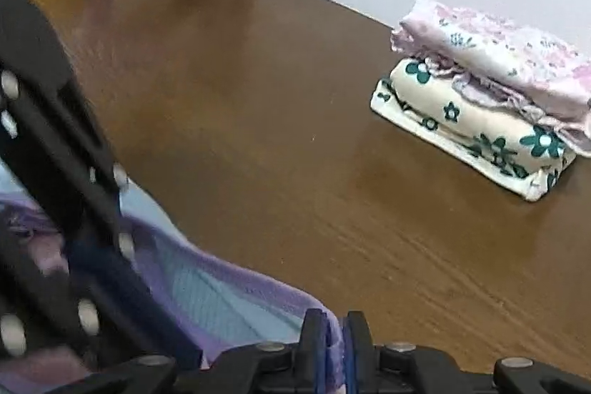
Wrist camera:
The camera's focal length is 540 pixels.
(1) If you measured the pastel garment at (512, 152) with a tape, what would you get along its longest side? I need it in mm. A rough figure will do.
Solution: 166
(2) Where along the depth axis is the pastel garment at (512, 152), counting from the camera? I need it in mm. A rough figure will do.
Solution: 378
